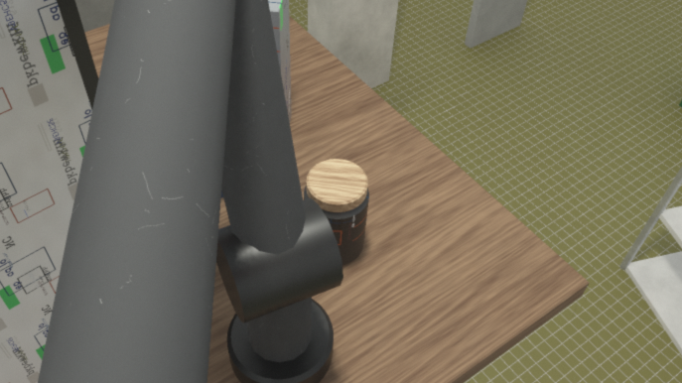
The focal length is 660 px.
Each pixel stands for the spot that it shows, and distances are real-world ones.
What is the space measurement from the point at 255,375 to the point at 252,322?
5.6cm

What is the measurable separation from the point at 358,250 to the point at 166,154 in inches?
17.43

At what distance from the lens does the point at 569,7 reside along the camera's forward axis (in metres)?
2.501

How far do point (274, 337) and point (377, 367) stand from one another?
0.120 m

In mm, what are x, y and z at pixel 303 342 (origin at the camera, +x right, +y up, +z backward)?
(-32, -129, -565)

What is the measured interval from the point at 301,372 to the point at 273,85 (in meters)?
0.266

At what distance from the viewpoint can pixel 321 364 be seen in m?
0.574

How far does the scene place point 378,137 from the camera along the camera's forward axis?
0.808 meters

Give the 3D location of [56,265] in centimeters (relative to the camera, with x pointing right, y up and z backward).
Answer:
(-18.4, -4.8, -42.4)

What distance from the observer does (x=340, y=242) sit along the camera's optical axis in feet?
2.112

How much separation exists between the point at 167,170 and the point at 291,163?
210 mm

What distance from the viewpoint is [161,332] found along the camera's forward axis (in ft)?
0.704

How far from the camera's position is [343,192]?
0.611 m

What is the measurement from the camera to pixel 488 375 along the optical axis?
4.949 feet

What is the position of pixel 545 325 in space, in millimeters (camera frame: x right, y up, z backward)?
(492, -324, -1599)

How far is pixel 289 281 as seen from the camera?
0.471 m

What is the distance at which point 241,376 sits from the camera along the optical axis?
0.575 m

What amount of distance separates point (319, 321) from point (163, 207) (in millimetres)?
383
